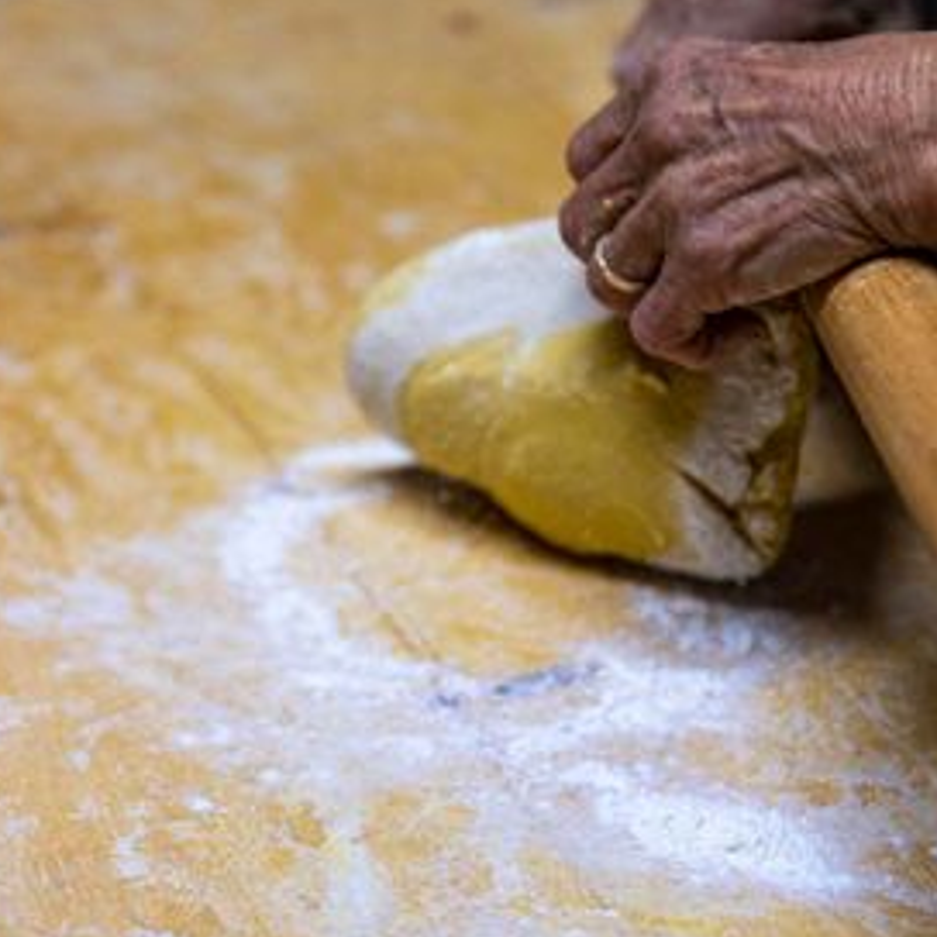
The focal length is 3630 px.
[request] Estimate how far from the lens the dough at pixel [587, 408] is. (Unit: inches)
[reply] 48.8
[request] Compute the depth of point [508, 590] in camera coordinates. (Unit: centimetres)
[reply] 127.2
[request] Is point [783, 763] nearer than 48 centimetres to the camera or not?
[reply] No
